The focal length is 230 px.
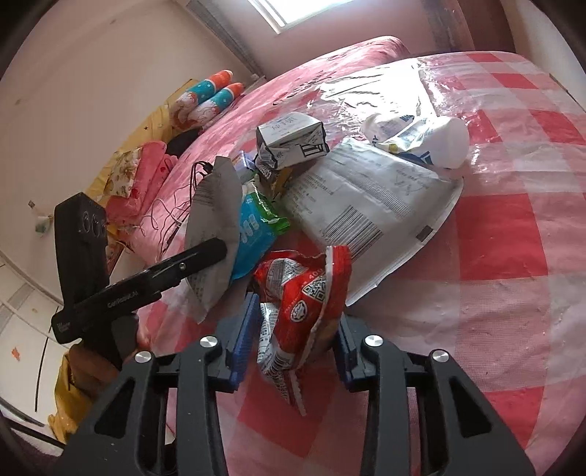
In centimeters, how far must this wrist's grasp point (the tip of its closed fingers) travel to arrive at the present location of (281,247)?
6.0

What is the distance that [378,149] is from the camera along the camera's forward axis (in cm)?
14.8

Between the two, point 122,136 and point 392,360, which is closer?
point 392,360

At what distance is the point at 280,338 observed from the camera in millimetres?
87

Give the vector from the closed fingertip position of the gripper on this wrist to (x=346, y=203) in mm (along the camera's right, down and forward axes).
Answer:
(30, -61, 6)

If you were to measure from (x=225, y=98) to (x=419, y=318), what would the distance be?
228.7 centimetres

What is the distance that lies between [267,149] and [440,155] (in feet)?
0.47

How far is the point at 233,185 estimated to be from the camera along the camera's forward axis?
0.17 m

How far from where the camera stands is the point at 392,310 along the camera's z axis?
10.7 cm

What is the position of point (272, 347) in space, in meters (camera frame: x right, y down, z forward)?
(-0.010, 0.046, 0.091)

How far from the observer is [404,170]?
0.12m

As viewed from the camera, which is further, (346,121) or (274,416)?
(346,121)

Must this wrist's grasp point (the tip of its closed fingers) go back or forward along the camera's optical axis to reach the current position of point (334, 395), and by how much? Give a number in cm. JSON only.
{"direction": "back", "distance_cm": 3.2}

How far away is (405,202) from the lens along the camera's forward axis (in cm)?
11.2

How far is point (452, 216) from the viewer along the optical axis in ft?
0.37

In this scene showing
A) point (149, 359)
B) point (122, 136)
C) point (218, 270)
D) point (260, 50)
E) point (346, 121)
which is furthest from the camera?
point (260, 50)

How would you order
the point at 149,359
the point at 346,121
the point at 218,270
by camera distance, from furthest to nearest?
the point at 346,121
the point at 218,270
the point at 149,359

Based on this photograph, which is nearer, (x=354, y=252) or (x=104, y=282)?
(x=354, y=252)

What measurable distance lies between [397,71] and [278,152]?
27.3cm

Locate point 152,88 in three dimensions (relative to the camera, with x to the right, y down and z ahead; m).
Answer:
(-1.544, -1.662, 1.643)

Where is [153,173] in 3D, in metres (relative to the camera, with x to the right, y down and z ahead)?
(-1.071, -0.518, 1.403)

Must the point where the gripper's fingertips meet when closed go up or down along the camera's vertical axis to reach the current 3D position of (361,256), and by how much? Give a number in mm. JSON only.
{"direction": "up", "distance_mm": 29}

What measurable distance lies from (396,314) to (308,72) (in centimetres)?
131.9

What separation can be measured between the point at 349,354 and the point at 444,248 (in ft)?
0.27

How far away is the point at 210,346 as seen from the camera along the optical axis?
7.2cm

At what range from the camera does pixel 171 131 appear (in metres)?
1.86

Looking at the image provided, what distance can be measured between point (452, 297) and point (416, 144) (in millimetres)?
100
